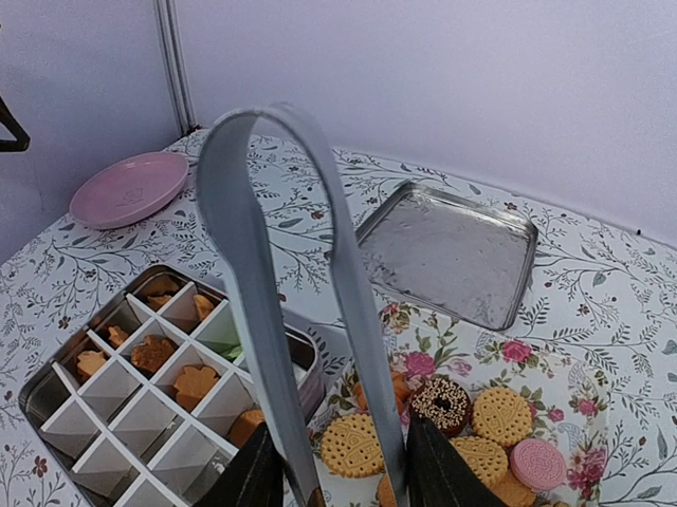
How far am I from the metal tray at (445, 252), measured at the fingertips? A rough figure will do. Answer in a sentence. The gap from the gripper tips to the metal tray at (445, 252) is around 30 cm.
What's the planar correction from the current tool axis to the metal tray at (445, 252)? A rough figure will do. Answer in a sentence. Aligning the claw with the metal tray at (445, 252) in the tool frame takes 11 cm to the right and 7 cm down.
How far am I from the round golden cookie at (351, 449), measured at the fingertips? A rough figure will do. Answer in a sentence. The gap from the gripper tips to the round golden cookie at (351, 449) is around 14 cm.
